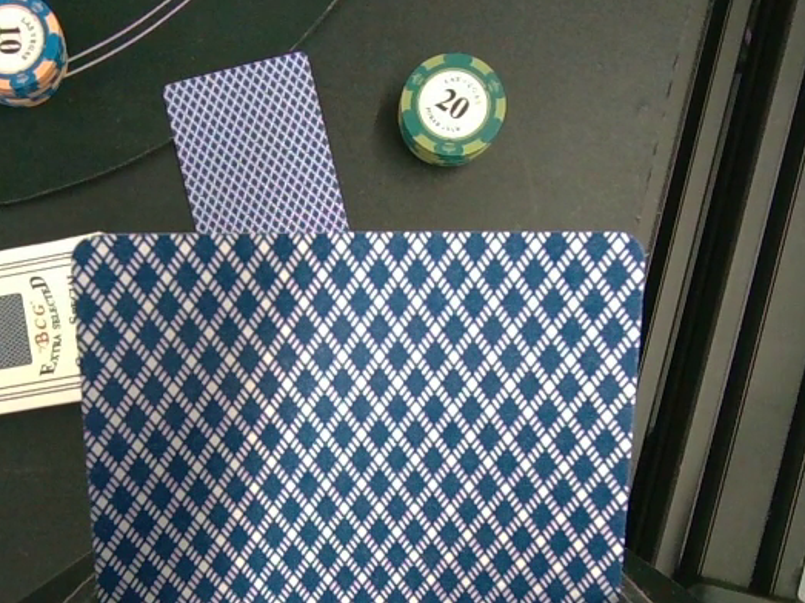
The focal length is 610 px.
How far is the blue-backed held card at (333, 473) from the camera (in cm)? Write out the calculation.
Actual size: about 6.1 cm
Edges: (86, 473), (630, 473)
Apparent size = 630 - 86 = 544 px
Distance from the camera = focal length * actual size / apparent size = 610 * 6.1 / 544 = 6.8 cm
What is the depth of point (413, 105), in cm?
23.0
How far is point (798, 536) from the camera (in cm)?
24.1
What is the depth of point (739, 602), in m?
0.239
